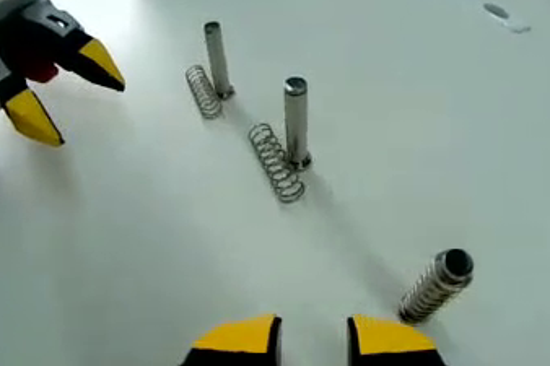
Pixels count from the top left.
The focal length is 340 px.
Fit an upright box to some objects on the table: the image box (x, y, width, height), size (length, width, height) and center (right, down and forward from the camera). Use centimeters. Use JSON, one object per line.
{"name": "metal pin", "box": [285, 76, 26, 95], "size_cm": [1.1, 0.9, 5.7], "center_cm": [1.1, -2.8, 17.9]}

